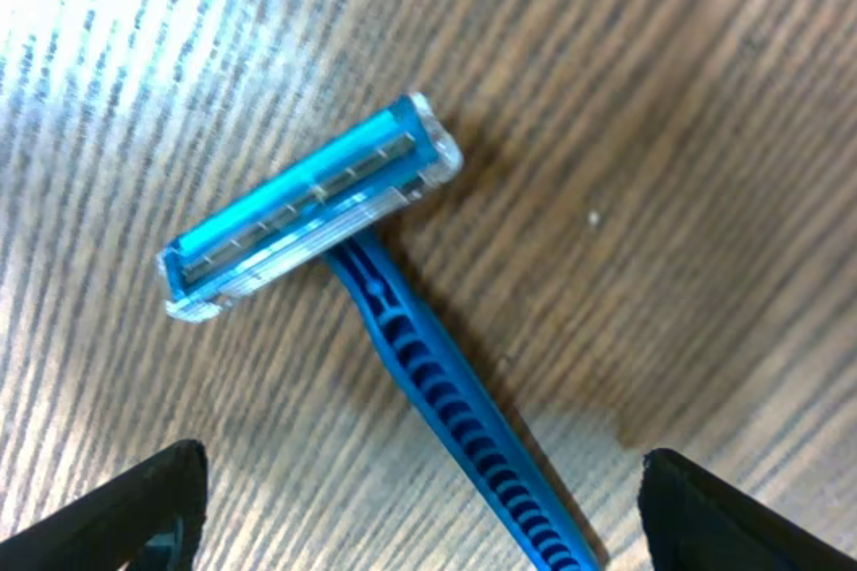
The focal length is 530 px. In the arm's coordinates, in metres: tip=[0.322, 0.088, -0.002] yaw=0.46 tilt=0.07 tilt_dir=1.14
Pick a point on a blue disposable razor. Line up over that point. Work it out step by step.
Blue disposable razor: at (309, 207)
Where the gripper would land: (420, 438)
Gap right in the picture ≈ -0.015 m
Gap up in the picture ≈ 0.051 m
Picture right, in the arm's axes = (cos(yaw), sin(yaw)) = (cos(0.46), sin(0.46)) = (0.896, 0.444)
Picture up, in the arm's axes = (-sin(yaw), cos(yaw)) = (-0.444, 0.896)
Move = gap right × picture right + gap up × picture up = -0.015 × (0.896, 0.444) + 0.051 × (-0.444, 0.896) = (-0.036, 0.039) m
Goal = tip + move = (0.322, 0.088) + (-0.036, 0.039) = (0.286, 0.127) m
Length of the move = √((-0.036)² + 0.039²) = 0.053 m
Lined up to begin with (within 0.02 m)? 0.053 ≥ 0.02, so no
